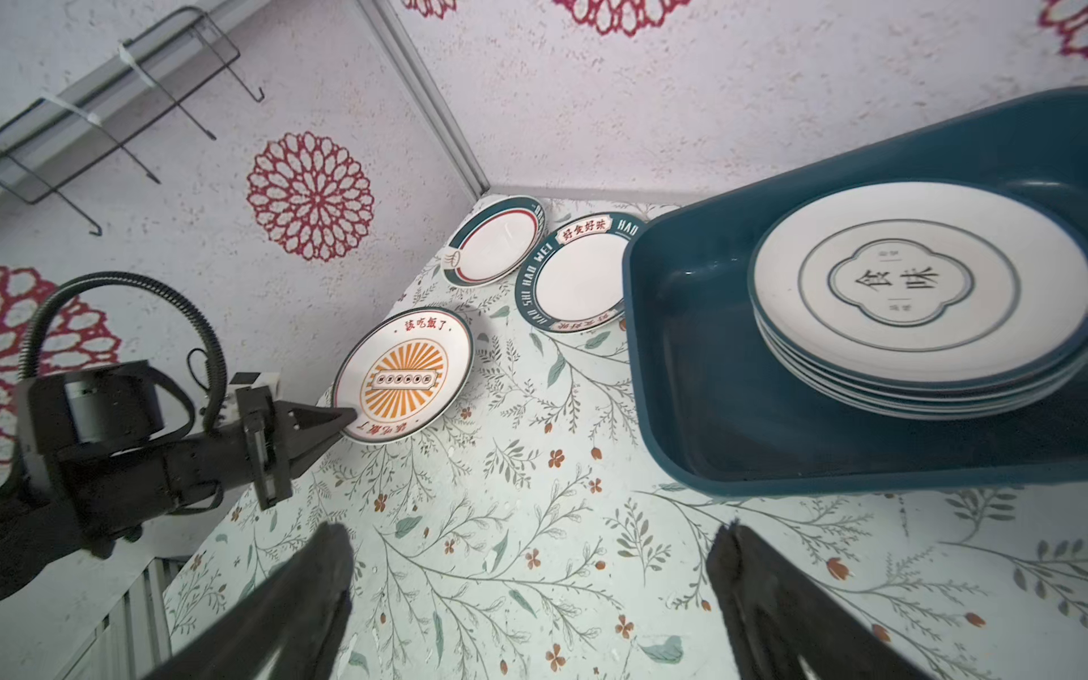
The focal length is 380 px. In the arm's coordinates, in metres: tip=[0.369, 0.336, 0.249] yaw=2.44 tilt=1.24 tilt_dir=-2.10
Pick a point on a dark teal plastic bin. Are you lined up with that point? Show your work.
Dark teal plastic bin: at (678, 353)
Where the gripper would land, going straight down: (688, 638)
Gap right in the picture ≈ 0.044 m (measured in the arm's xy plane; from this camera angle, the point appears left of the landing spot)
Gap up in the picture ≈ 0.198 m
Picture right, in the arm's axes = (cos(yaw), sin(yaw)) = (cos(2.44), sin(2.44)) = (-0.764, 0.645)
Picture up, in the arm's axes = (-sin(yaw), cos(yaw)) = (-0.645, -0.764)
Move = gap right × picture right + gap up × picture up = 0.044 × (-0.764, 0.645) + 0.198 × (-0.645, -0.764) = (-0.161, -0.123) m
Goal = tip + move = (0.369, 0.336) + (-0.161, -0.123) = (0.208, 0.213) m
Length of the move = √((-0.161)² + (-0.123)²) = 0.203 m
Lined up (within 0.02 m)? 0.203 ≥ 0.02, so no
